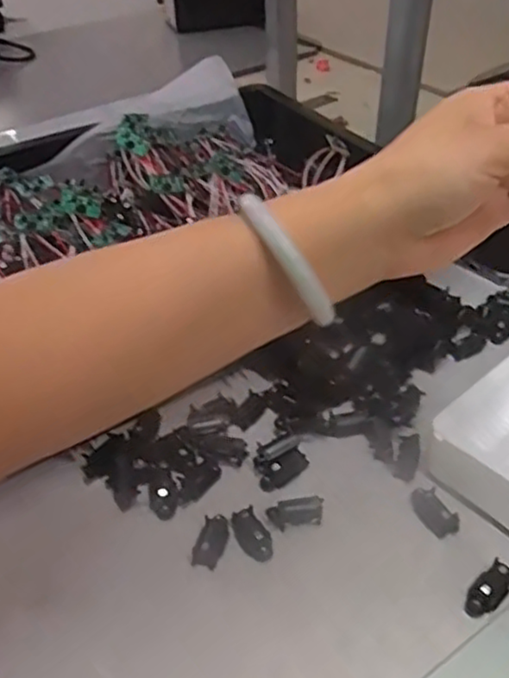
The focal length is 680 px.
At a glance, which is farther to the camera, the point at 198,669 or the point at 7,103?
the point at 7,103

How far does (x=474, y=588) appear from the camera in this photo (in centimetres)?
37.5

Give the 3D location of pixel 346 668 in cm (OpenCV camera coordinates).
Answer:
(4.9, 17.7, 35.1)

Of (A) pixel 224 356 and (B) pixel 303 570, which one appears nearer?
(A) pixel 224 356

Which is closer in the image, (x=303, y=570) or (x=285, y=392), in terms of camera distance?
(x=303, y=570)

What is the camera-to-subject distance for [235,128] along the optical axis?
740 millimetres

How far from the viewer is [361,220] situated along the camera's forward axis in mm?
286

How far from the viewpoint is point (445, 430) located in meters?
0.42

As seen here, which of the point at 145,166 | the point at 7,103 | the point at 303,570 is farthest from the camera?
the point at 7,103

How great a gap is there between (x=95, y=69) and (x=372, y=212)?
1.09 m

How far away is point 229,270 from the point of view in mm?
285

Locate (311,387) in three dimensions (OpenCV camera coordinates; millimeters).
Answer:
(43, 36, 498)

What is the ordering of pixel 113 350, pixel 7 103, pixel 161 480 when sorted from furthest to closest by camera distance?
1. pixel 7 103
2. pixel 161 480
3. pixel 113 350

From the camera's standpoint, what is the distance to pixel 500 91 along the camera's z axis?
295 mm

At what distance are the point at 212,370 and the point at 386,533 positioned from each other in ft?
0.59

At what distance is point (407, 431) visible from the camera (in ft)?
1.53

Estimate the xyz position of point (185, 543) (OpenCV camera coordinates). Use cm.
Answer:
(-4.3, 12.7, 41.7)

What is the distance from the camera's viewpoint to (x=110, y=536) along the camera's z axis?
42.1 centimetres

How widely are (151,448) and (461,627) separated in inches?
8.81

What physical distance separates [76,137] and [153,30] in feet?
2.31

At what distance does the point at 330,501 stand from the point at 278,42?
680 millimetres

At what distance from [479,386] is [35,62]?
1000 millimetres

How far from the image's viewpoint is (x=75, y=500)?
44.3 cm
